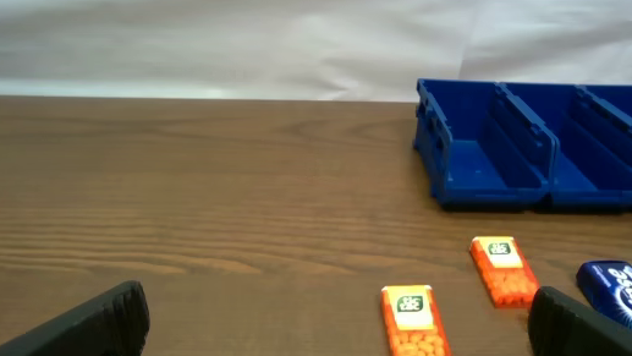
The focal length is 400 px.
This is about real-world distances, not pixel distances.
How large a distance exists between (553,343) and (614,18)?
63.5 centimetres

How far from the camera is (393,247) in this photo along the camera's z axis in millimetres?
351

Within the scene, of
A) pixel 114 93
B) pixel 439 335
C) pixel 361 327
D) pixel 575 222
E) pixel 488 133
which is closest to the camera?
pixel 439 335

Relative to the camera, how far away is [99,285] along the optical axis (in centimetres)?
31.6

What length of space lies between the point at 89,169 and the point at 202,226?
0.582 ft

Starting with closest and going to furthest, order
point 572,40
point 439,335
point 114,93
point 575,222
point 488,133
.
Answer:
point 439,335 → point 575,222 → point 488,133 → point 572,40 → point 114,93

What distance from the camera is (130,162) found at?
0.47 m

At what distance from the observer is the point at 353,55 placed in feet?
1.86

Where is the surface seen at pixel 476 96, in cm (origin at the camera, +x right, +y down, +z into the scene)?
(19.6, -10.0, 47.5)

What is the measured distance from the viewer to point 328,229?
371 millimetres

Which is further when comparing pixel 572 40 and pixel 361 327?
pixel 572 40

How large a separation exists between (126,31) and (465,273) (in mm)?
541

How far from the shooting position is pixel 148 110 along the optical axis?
0.58 m

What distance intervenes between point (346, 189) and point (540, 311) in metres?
0.34

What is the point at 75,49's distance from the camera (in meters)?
0.58

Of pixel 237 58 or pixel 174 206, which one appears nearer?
pixel 174 206

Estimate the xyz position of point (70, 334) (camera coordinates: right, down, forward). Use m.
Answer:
(-0.047, 0.030, 0.078)

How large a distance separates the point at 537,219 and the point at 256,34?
42.7 cm

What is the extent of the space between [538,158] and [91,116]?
0.56 metres

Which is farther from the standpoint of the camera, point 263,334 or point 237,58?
point 237,58

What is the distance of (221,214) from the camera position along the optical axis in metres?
0.39

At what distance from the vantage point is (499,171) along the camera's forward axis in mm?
438

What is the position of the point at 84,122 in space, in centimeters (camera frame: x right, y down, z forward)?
(-31.3, -7.5, 54.4)
